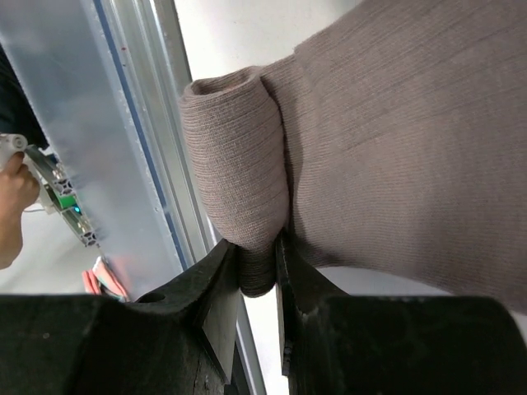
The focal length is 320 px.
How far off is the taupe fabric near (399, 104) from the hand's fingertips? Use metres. 0.085
